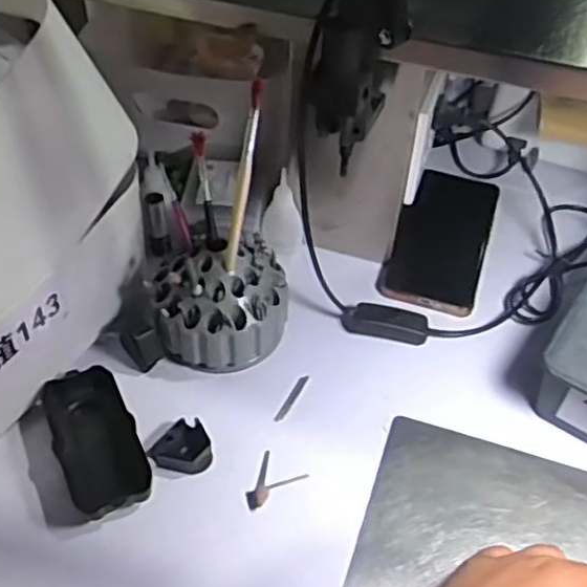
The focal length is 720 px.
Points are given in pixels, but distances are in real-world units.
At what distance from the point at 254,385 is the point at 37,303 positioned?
0.548ft

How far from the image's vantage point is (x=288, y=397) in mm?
539

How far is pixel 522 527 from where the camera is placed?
18.82 inches

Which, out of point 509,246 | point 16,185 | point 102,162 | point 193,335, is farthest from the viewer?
point 509,246

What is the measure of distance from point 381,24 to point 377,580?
0.329 meters

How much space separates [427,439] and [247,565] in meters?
0.158

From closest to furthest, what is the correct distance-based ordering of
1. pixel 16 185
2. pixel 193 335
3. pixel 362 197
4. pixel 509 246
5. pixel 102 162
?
pixel 16 185 < pixel 102 162 < pixel 193 335 < pixel 362 197 < pixel 509 246

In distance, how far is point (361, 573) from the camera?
0.451m

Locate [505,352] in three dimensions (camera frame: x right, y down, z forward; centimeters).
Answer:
(17.1, 4.8, 58.0)

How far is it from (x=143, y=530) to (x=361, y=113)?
0.299 meters

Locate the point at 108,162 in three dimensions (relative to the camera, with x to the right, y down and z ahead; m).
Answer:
(-0.121, -0.085, 0.476)

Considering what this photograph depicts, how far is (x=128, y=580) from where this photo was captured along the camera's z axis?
1.439ft

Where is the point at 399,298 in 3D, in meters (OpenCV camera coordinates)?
(0.088, 0.004, 0.600)

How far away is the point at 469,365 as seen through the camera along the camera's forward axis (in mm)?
570

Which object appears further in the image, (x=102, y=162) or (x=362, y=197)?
(x=362, y=197)

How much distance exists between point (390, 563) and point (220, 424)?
0.150m

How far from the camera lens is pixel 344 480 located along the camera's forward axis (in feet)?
1.624

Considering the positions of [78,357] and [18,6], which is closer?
[18,6]

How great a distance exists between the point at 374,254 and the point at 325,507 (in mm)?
235

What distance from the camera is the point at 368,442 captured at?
516mm

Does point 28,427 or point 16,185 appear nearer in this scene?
point 16,185

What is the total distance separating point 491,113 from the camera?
0.719 m

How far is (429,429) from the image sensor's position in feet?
1.730
